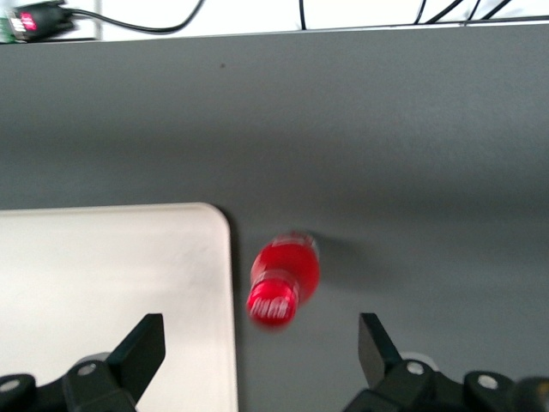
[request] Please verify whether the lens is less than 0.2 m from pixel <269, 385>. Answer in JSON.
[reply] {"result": false}
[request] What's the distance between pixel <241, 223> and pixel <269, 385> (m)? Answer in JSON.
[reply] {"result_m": 0.176}
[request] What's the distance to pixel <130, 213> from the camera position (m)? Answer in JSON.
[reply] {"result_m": 0.361}
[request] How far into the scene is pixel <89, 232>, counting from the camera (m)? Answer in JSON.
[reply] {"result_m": 0.364}
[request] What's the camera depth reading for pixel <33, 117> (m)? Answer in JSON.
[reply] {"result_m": 0.369}
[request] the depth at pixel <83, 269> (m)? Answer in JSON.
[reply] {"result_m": 0.364}
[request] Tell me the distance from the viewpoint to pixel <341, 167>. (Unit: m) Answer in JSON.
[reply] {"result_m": 0.345}
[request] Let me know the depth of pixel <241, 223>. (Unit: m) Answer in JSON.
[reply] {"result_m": 0.353}
